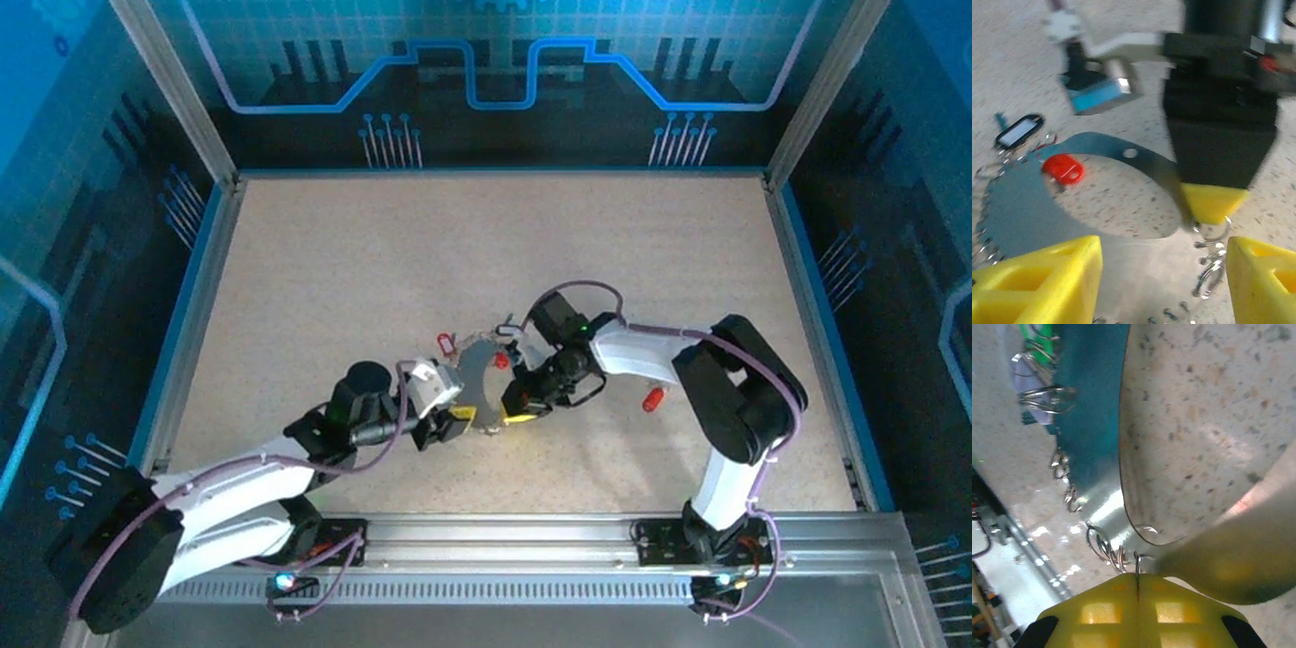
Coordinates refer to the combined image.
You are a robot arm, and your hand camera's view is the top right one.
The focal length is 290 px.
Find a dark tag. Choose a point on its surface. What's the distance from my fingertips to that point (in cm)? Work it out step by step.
Where the fingertips would meet: pixel (1163, 251), depth ≈ 9.3 cm
Dark tag: pixel (1019, 130), depth ≈ 25.5 cm
Ahead = object depth - fingertip depth = 25.5 - 9.3 = 16.2 cm
Right of the fingertips ≈ -12.5 cm
Down from the fingertips ≈ -4.7 cm
Straight-line distance = √(ahead² + right² + down²) = √(16.2² + (-12.5)² + (-4.7)²) = 21.0 cm
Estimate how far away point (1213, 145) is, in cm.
14.7
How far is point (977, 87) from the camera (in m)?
0.295
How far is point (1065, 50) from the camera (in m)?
0.154
